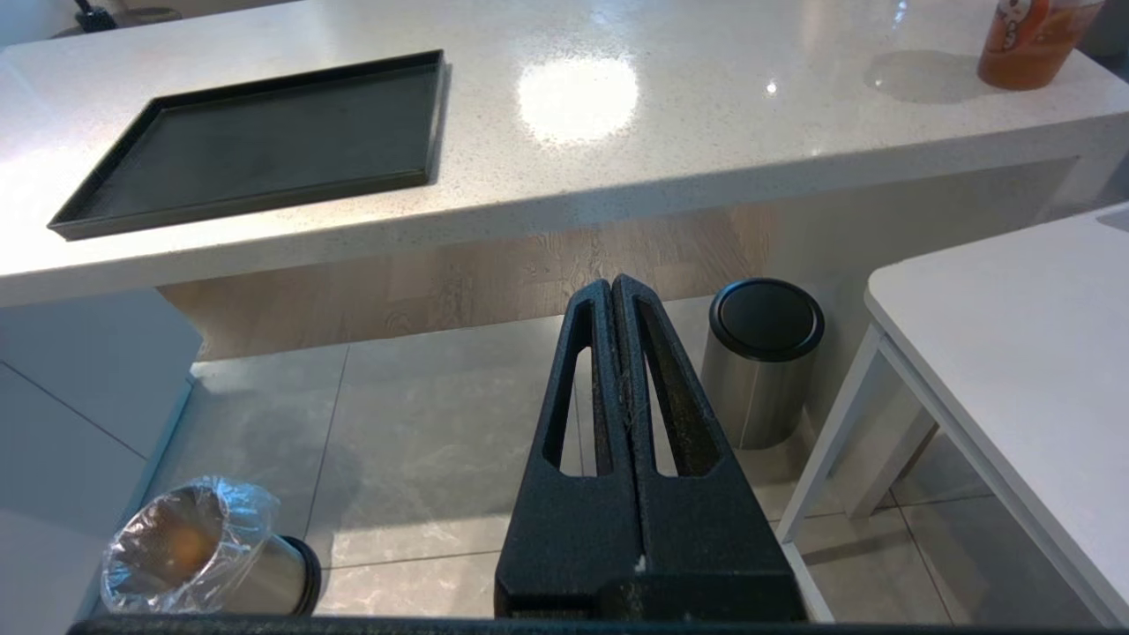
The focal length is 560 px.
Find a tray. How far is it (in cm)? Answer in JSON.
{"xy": [114, 206], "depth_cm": 54.3}
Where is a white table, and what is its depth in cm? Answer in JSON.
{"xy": [1014, 352], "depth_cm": 43.4}
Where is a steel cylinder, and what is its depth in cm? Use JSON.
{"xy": [763, 362], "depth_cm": 97.9}
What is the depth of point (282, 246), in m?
0.50
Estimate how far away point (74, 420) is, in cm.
106.1
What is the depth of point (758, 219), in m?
1.63
